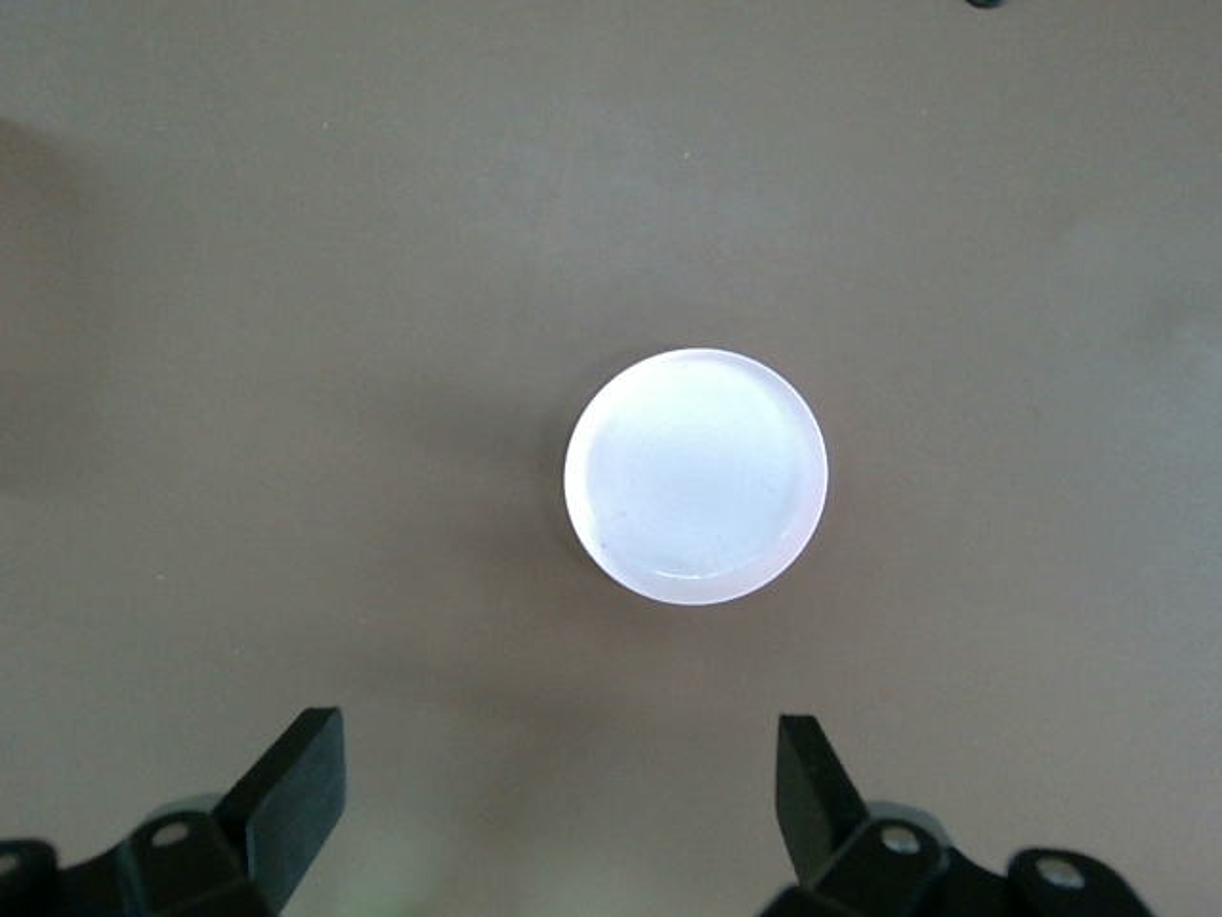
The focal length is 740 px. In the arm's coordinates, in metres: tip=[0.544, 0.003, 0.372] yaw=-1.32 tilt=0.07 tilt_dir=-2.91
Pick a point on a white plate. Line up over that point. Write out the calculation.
White plate: pixel (697, 457)
Where the gripper would land: (595, 451)
Error right in the picture ≈ 0.072 m
Error up in the picture ≈ -0.007 m
Picture right, in the arm's axes = (cos(yaw), sin(yaw)) = (cos(-1.32), sin(-1.32)) = (0.248, -0.969)
Picture up, in the arm's axes = (-sin(yaw), cos(yaw)) = (0.969, 0.248)
Move = error right * picture right + error up * picture up = 0.072 * (0.248, -0.969) + (-0.007) * (0.969, 0.248) = (0.011, -0.072) m
Goal = tip + move = (0.544, 0.003) + (0.011, -0.072) = (0.555, -0.069) m
Distance to move = sqrt(0.011^2 + (-0.072)^2) = 0.073 m
Lined up already (within 0.02 m)? 0.073 >= 0.02, so no
